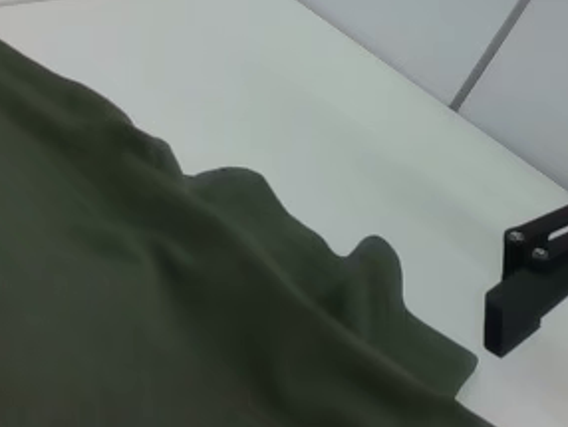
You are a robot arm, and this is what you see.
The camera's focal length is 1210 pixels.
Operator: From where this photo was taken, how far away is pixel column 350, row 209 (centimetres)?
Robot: 64.3
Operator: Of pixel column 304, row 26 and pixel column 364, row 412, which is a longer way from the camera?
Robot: pixel column 304, row 26
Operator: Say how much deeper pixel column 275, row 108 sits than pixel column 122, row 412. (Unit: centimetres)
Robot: 28.6
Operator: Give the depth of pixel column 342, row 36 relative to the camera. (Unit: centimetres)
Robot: 87.4
